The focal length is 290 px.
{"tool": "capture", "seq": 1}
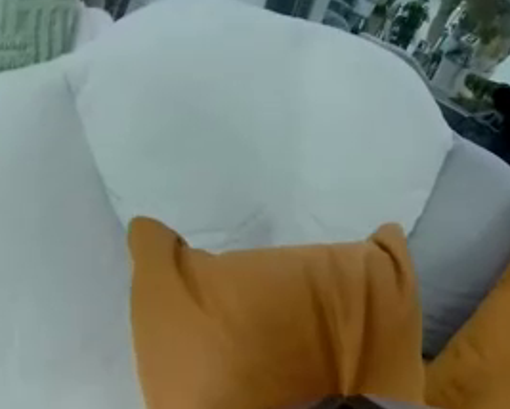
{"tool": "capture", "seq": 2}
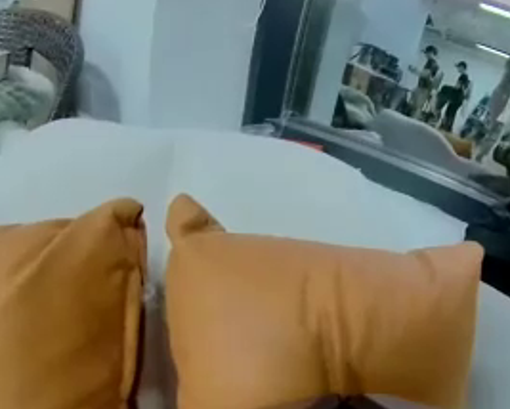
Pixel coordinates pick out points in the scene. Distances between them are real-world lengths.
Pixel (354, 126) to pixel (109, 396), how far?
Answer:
approx. 133.7 cm
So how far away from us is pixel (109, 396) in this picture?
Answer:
approx. 13.4 cm
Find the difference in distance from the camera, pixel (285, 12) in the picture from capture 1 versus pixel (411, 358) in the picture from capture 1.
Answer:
approx. 63.1 cm
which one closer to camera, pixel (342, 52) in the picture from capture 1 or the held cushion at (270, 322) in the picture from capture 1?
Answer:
the held cushion at (270, 322) in the picture from capture 1
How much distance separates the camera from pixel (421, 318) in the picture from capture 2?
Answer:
approx. 10.4 cm
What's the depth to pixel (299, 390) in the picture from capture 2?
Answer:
approx. 10.0 cm
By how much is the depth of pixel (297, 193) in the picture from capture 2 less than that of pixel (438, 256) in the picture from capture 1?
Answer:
6.6 cm
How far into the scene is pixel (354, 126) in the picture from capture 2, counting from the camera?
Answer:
approx. 127.3 cm
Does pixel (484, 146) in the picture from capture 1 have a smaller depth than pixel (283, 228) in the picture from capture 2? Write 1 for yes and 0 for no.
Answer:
0
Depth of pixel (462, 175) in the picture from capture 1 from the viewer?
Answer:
approx. 33.0 cm
